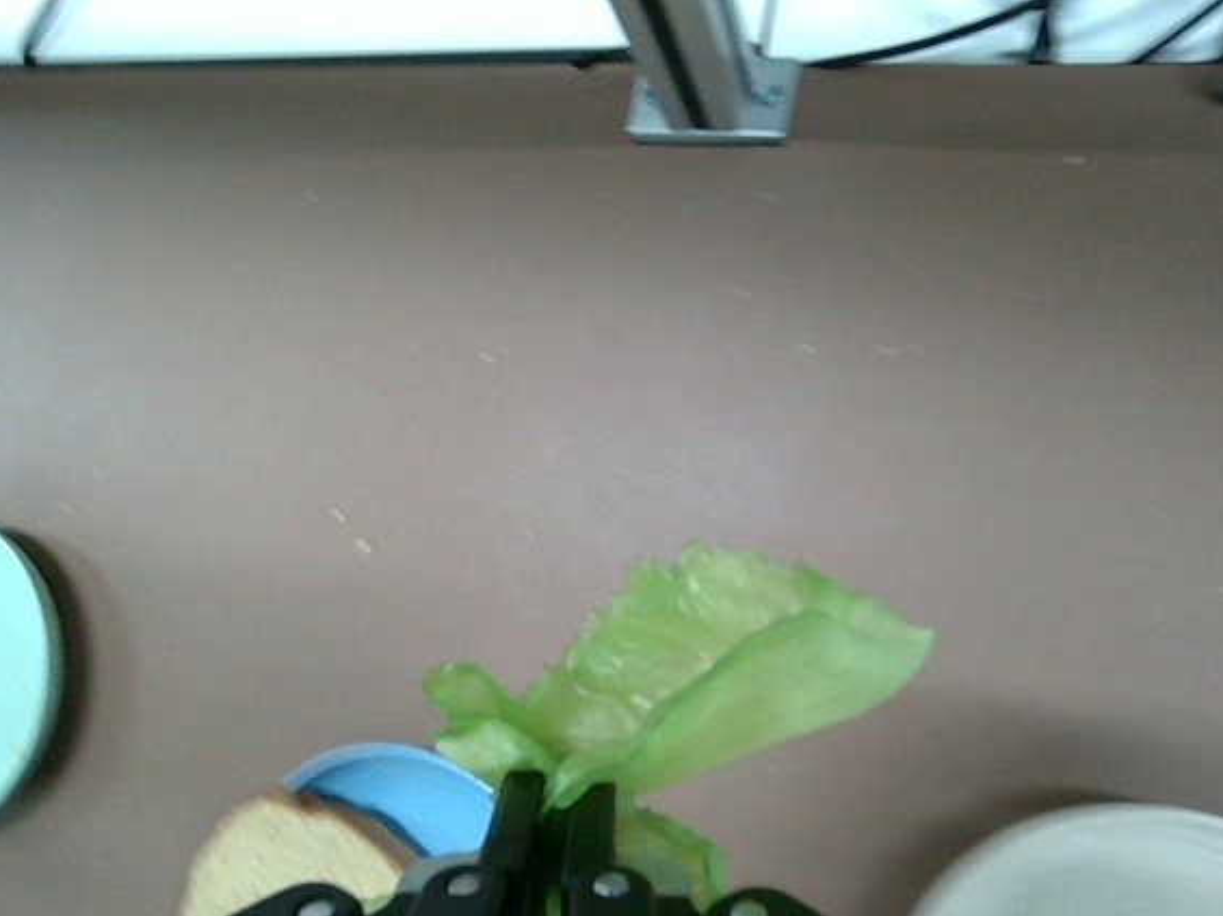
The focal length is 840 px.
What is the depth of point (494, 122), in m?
0.462
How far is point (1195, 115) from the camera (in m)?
0.356
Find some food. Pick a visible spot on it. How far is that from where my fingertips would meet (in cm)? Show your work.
Where the fingertips would meet: at (562, 826), depth ≈ 16.4 cm
Food: at (282, 841), depth ≈ 40.8 cm
Forward = object depth - fingertip depth = 40.8 - 16.4 = 24.4 cm
Right of the fingertips ≈ -15.4 cm
Down from the fingertips ≈ 9.7 cm
Total distance = sqrt(forward^2 + right^2 + down^2) = sqrt(24.4^2 + (-15.4)^2 + 9.7^2) = 30.4 cm
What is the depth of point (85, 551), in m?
0.525
